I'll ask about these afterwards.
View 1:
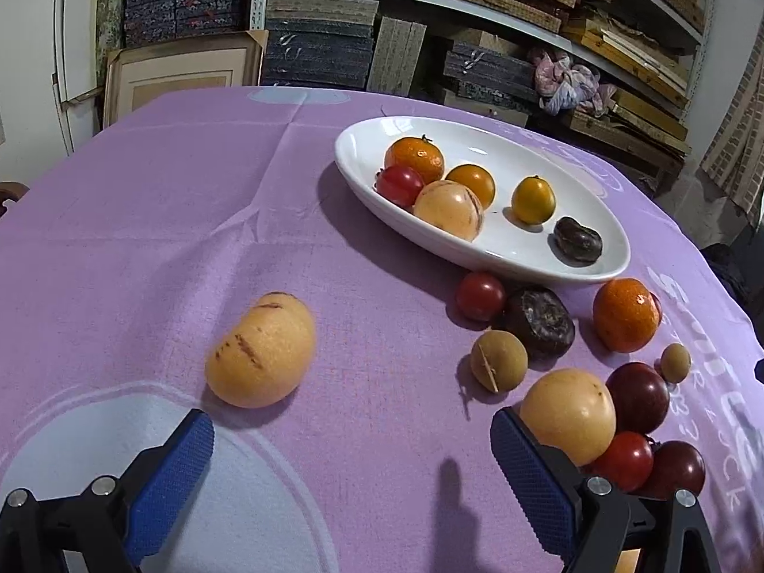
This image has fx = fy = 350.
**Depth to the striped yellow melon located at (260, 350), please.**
118 mm.

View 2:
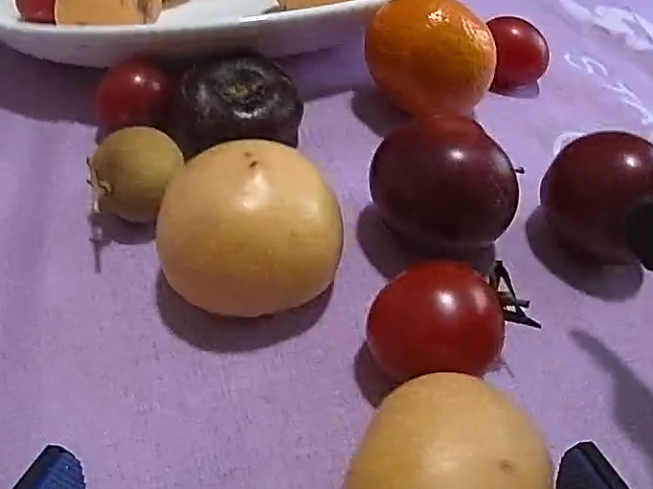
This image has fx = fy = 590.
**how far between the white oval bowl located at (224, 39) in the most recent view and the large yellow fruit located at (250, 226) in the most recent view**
92 mm.

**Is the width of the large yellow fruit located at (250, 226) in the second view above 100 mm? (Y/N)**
N.

